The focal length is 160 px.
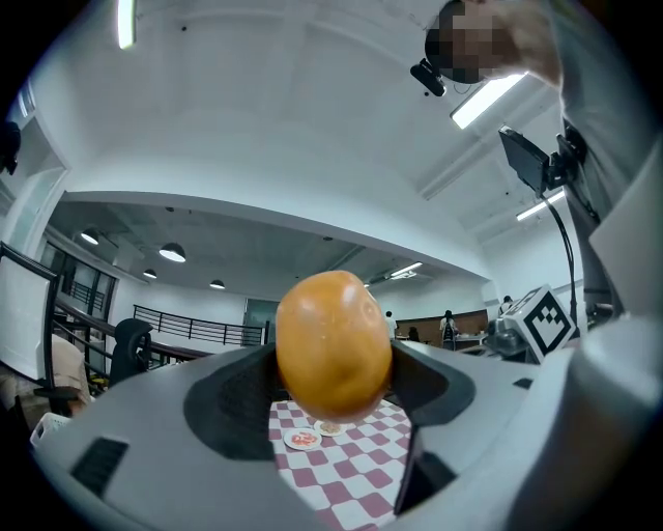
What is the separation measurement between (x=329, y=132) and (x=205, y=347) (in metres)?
7.420

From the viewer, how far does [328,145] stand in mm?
1904

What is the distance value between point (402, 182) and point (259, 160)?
225.4cm

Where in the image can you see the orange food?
(335,345)

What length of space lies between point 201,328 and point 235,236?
4.124 meters

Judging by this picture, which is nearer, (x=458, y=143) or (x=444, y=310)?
(x=458, y=143)

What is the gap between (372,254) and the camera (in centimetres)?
473.4

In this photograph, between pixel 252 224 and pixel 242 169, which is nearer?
pixel 242 169

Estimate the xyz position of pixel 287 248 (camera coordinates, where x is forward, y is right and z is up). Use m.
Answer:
(4.456, -1.317, 0.547)

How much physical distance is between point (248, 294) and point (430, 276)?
6.591 metres

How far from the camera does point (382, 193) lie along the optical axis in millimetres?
2037

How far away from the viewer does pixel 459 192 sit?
242.0 cm

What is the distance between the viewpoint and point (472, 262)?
268.5 cm

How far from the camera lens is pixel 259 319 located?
566.5 centimetres

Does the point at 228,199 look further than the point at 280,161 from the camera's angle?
No

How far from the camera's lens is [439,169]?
2.172m

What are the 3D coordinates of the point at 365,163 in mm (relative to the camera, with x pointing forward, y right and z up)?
(2103, 498, 1583)

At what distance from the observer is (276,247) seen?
4386 millimetres
